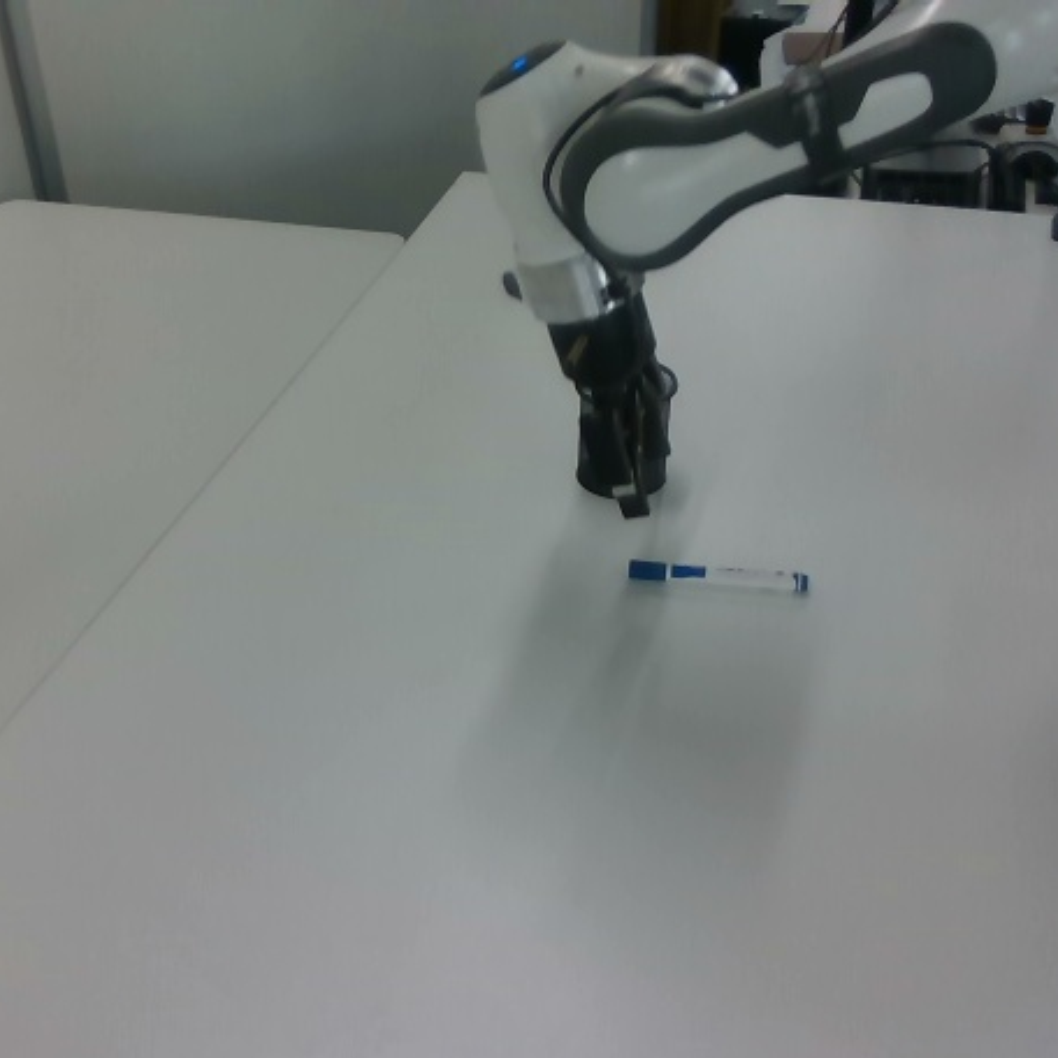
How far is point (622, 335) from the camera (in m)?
1.048
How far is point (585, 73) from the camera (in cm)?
96.1
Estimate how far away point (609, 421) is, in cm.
104.6
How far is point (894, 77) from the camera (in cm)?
81.9
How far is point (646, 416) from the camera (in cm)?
116.2
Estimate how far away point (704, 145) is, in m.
0.860
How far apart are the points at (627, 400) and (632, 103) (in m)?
0.248
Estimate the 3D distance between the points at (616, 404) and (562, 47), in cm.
25.9
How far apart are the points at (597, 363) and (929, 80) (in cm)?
31.5
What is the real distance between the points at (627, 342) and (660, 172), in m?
0.197
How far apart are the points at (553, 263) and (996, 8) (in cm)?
32.5
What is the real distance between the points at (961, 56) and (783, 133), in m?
0.104
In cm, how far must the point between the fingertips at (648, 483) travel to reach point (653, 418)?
5.6
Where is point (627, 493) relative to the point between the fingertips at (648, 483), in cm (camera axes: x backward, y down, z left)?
5.5, 1.0, 2.7
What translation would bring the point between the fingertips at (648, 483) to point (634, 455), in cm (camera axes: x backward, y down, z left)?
6.3, -1.8, 2.3
